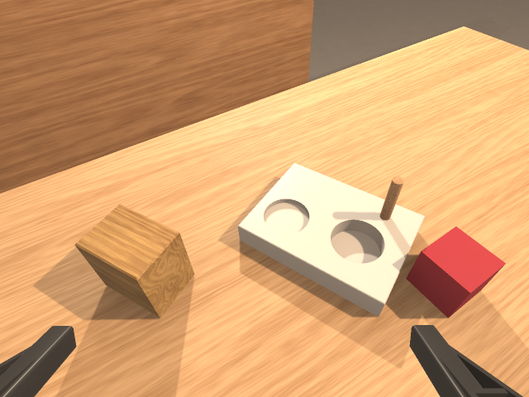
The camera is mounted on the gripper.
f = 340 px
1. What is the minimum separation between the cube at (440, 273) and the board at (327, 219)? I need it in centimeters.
Around 0.5cm
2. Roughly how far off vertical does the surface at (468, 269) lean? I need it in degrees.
Around 90°
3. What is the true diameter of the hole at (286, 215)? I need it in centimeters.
Around 3.2cm
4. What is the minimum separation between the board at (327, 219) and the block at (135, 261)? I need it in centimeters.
Around 4.0cm
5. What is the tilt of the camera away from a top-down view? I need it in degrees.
Around 42°
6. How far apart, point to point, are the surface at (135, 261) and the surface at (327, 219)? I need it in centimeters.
Around 12.6cm
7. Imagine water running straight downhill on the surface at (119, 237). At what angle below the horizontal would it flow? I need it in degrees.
Around 0°
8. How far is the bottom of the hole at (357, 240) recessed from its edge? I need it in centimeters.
Around 1.2cm
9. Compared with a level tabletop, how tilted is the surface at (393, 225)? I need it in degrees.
Around 0°
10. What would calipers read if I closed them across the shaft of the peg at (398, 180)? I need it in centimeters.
Around 0.7cm
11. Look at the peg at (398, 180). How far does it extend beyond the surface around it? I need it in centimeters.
Around 3.5cm
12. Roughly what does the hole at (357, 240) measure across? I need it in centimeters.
Around 3.5cm
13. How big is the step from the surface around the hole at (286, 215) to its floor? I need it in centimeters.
Around 0.4cm
